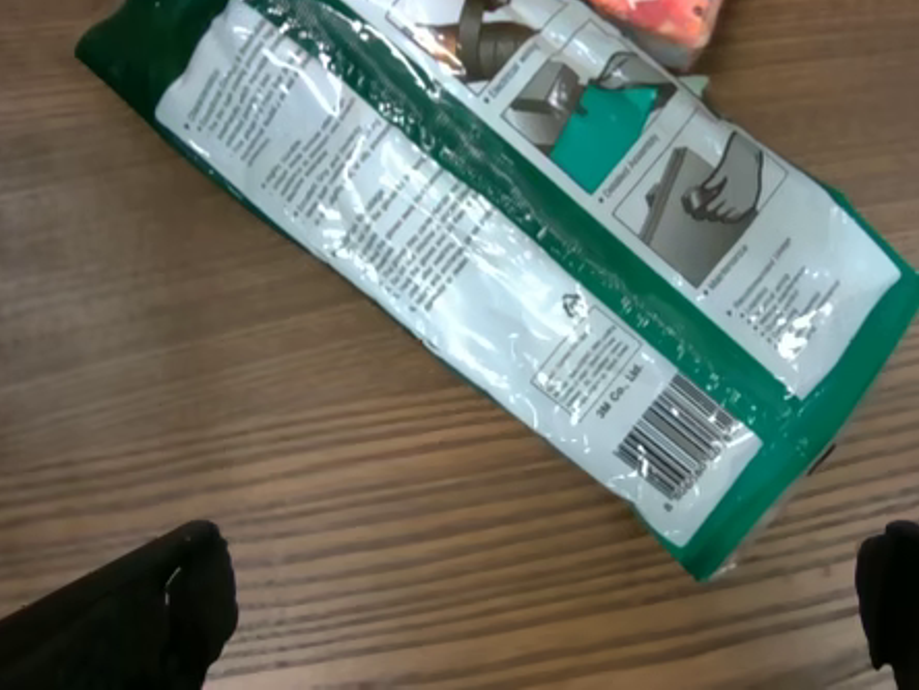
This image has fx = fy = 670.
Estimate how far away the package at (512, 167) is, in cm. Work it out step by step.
Real span: about 12.1 cm
Edges: (393, 313), (621, 35)
Span in the image = sqrt((621 - 393)^2 + (313 - 35)^2) = 360 px
Depth = focal length * real span / span in the image = 670 * 12.1 / 360 = 22.5 cm
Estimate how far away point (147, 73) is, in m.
0.23
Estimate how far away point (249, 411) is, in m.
0.24
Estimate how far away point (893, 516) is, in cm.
27.7
